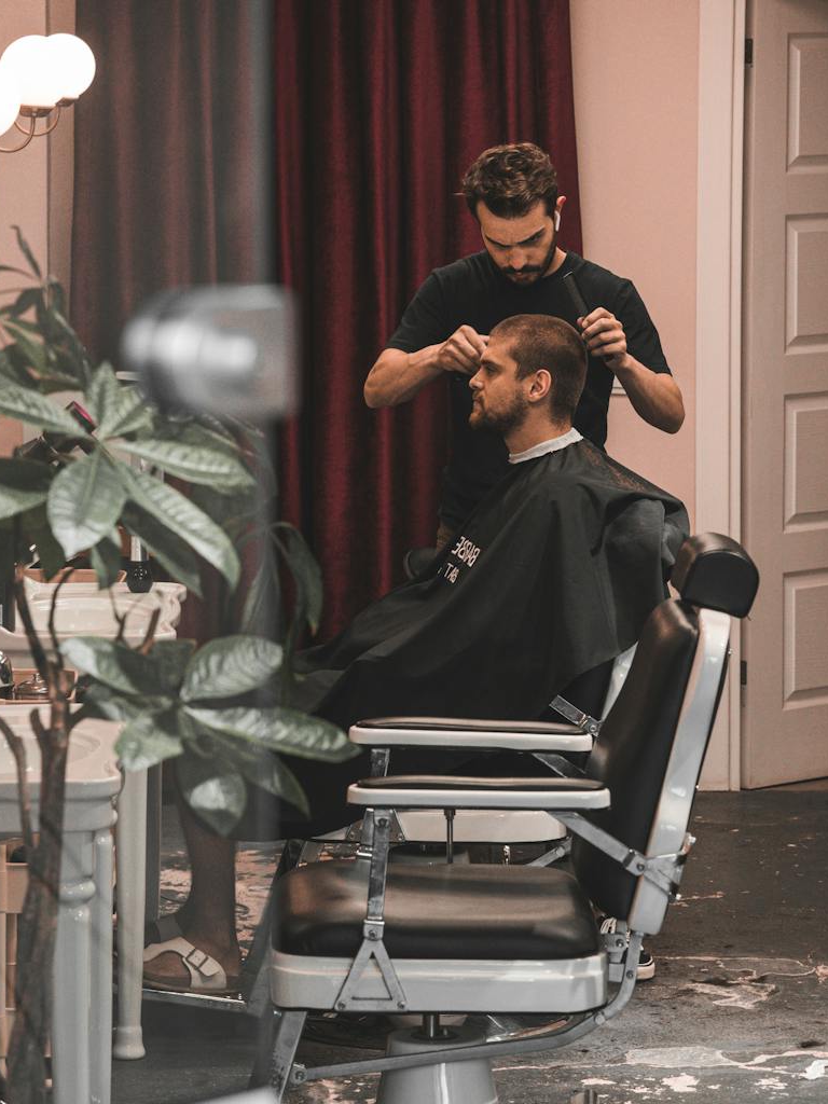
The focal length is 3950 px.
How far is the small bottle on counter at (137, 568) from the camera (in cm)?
538.6
